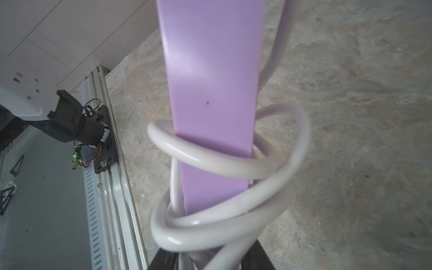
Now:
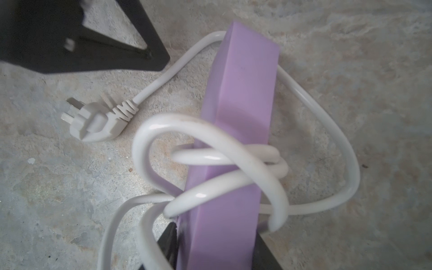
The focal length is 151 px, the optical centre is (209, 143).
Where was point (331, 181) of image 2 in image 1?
[344, 182]
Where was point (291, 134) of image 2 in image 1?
[320, 153]
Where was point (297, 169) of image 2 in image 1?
[322, 172]
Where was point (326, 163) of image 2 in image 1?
[341, 172]
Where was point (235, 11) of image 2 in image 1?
[290, 87]
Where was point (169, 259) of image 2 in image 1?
on the gripper
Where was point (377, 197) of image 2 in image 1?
[375, 194]
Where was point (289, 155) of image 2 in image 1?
[318, 164]
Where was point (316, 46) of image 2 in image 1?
[338, 108]
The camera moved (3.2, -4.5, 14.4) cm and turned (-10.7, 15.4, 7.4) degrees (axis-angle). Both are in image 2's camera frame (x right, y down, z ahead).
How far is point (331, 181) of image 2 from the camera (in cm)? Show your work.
Match in image 1: (344, 182)
Lens distortion: small
Without the rotation = (344, 182) rotated by (10.7, -15.4, -7.4) degrees = (284, 137)
Shift in x = 284 - 331 = -47 px
Pixels from centre = 284 - 209 = 75 px
Depth = (focal length × move right - pixels from centre × move ahead) / shift = (151 × 3.2 - 75 × 14.4) / (-47) = (483.2 - 1080) / (-47) = -596.8 / (-47) = 12.7 cm
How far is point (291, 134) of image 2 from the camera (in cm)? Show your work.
Match in image 1: (320, 153)
Lens distortion: small
Without the rotation = (320, 153) rotated by (10.7, -15.4, -7.4) degrees = (266, 115)
Shift in x = 266 - 291 = -25 px
Pixels from centre = 266 - 209 = 57 px
Depth = (focal length × move right - pixels from centre × move ahead) / shift = (151 × 3.2 - 57 × 14.4) / (-25) = (483.2 - 820.8) / (-25) = -337.6 / (-25) = 13.5 cm
